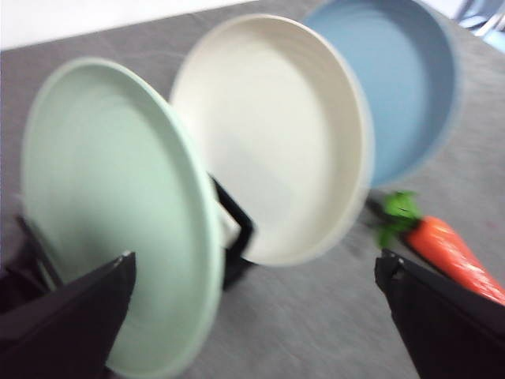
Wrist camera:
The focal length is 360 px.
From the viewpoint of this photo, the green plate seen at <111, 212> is 9.9 in away.
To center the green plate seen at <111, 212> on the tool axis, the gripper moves 4.0 in to the left and 1.2 in down.
